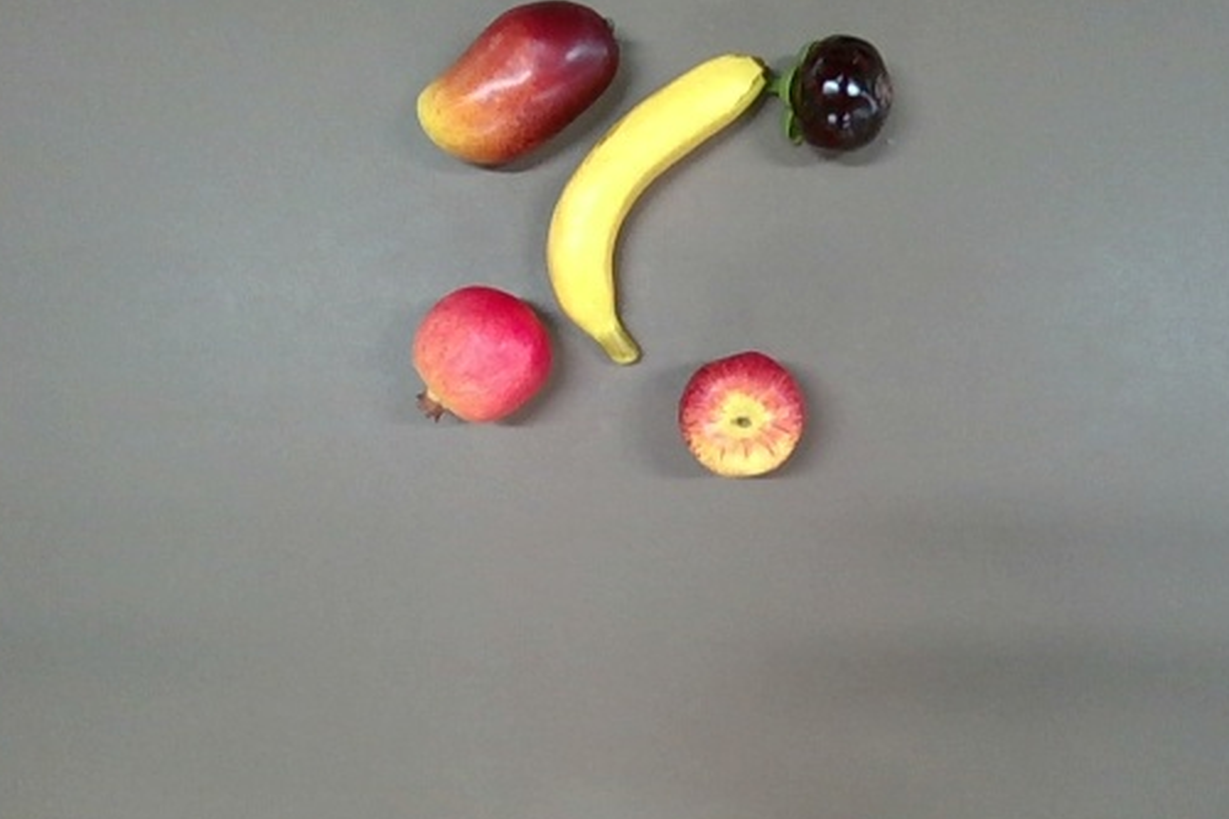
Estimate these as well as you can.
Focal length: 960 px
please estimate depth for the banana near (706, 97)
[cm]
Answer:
54.1 centimeters.
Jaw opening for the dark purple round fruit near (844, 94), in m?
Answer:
0.056 meters.
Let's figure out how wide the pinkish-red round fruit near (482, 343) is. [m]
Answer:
0.079 meters.
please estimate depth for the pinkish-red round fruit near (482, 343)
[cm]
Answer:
53.8 centimeters.
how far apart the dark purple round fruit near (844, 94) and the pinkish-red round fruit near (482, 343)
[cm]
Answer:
24.3 centimeters.
